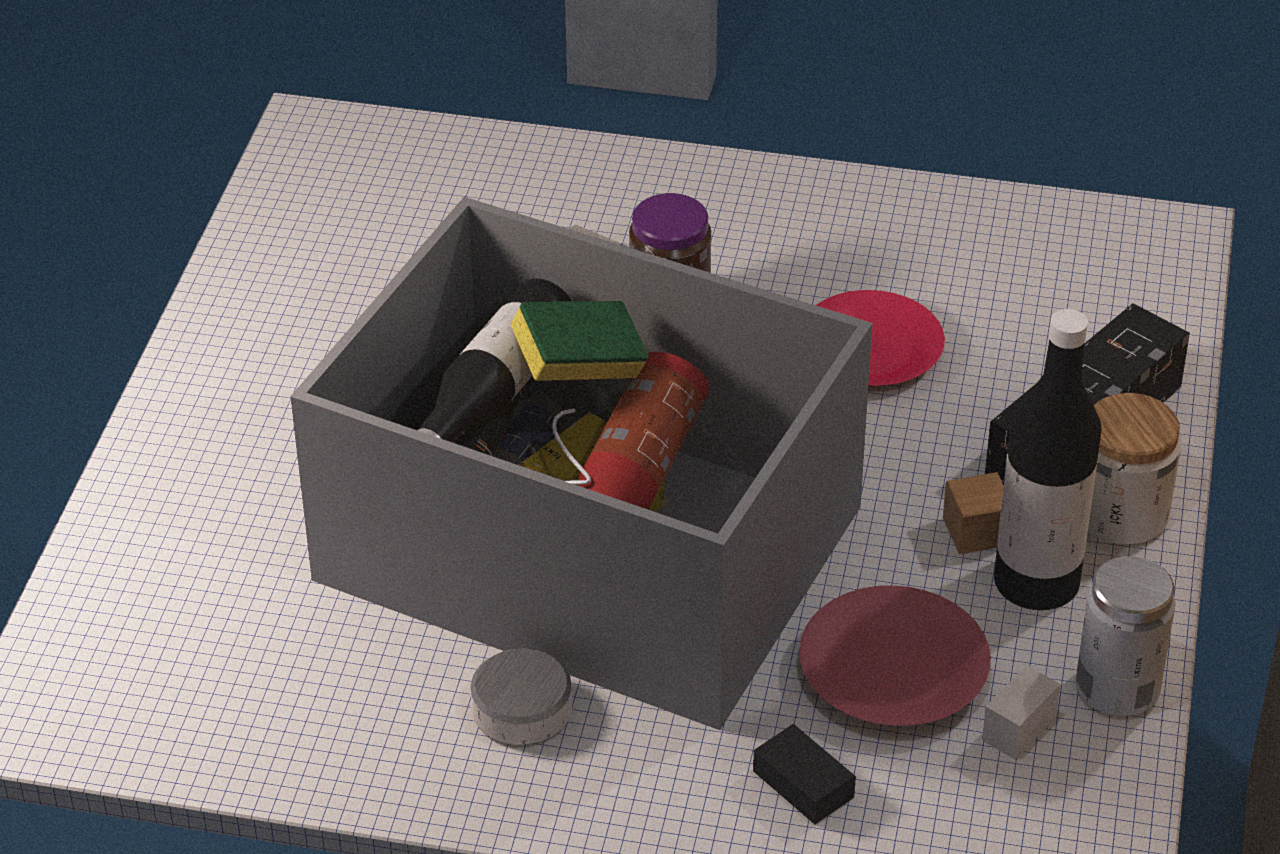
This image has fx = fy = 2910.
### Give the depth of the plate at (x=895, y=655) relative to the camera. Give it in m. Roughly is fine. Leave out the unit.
2.5

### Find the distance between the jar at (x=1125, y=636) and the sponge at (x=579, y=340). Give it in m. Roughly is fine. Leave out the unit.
0.5

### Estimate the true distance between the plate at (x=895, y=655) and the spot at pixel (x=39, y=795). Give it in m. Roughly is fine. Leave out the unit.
0.7

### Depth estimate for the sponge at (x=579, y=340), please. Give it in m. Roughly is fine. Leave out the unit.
2.5

